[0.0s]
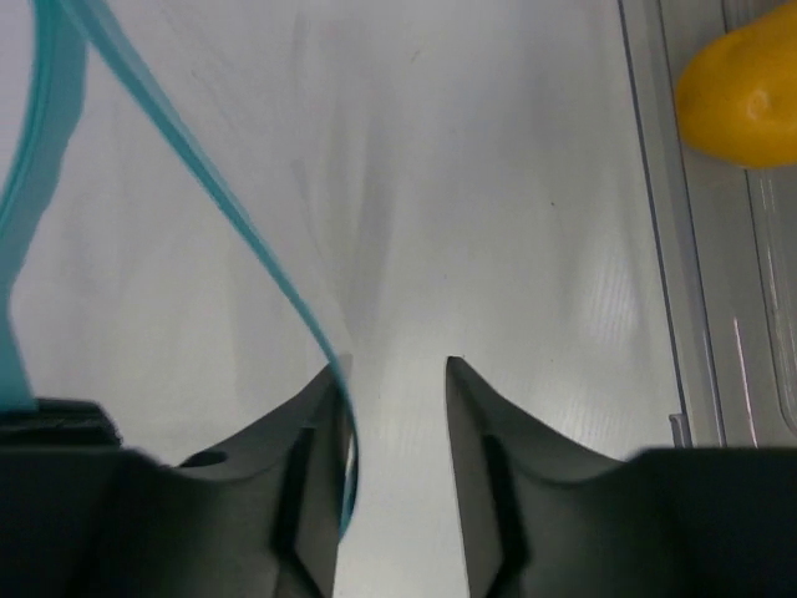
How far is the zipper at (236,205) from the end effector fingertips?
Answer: 25.1 centimeters
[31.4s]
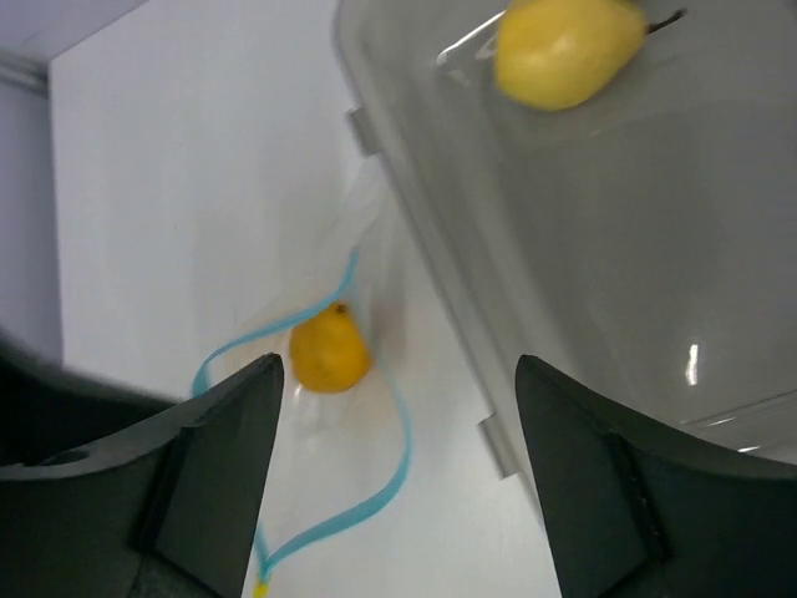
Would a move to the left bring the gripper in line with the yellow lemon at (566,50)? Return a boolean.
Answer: false
